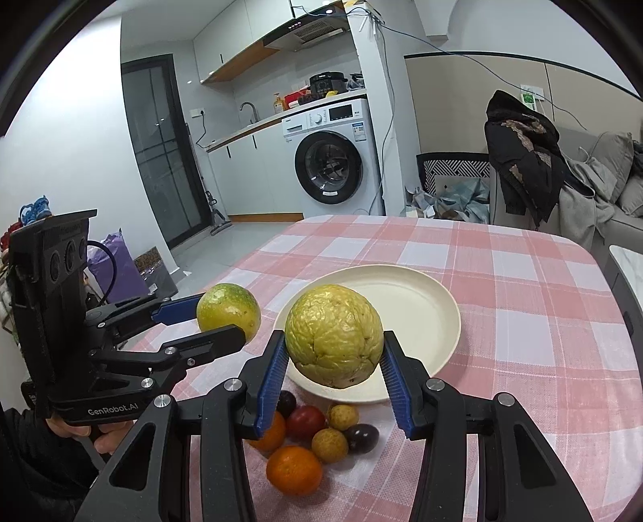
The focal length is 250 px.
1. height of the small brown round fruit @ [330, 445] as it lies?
~2.5 cm
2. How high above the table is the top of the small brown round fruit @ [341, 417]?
~2.6 cm
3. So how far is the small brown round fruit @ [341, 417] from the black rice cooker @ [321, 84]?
~191.8 cm
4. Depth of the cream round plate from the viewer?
~25.9 cm
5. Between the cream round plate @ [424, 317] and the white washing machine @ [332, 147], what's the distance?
~151.8 cm
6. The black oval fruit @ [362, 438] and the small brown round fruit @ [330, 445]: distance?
~2.3 cm
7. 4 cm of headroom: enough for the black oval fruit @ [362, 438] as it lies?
yes
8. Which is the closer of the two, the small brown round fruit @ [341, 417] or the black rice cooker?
the small brown round fruit
